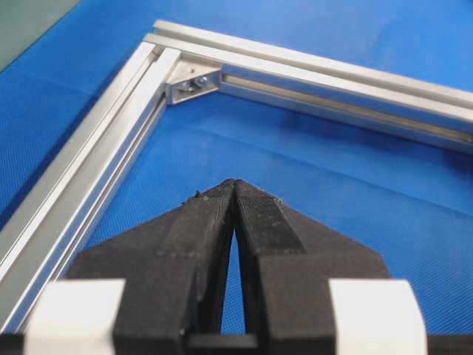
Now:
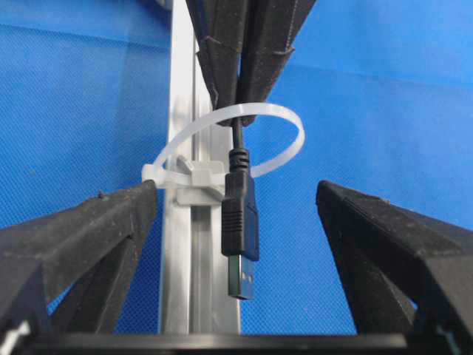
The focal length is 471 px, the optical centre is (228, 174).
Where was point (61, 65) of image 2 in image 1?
[428, 233]
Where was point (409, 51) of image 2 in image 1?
out of view
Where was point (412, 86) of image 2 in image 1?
out of view
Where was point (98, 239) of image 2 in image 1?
on the gripper
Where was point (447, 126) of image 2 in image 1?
out of view
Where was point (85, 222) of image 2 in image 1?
on the gripper
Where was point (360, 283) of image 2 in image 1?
on the gripper
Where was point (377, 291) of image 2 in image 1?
on the gripper
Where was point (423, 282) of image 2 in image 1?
on the gripper
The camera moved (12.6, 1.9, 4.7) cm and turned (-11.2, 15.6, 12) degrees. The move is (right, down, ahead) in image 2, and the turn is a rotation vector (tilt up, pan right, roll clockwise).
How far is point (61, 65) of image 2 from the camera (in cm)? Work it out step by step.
In image 1: (428, 233)
Lens distortion: small
Corrected for the turn = (428, 233) rotated by (11.2, -15.6, -12) degrees = (288, 113)
Shift in x = 288 - 61 = 227 px
Pixels from centre = 288 - 228 = 60 px
Depth = (focal length * move right - pixels from centre * move ahead) / shift = (471 * 12.6 - 60 * 4.7) / 227 = (5934.6 - 282) / 227 = 5652.6 / 227 = 24.9 cm
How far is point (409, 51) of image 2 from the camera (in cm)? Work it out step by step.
In image 1: out of view, so can't triangulate
Estimated depth ~ 30.4 cm
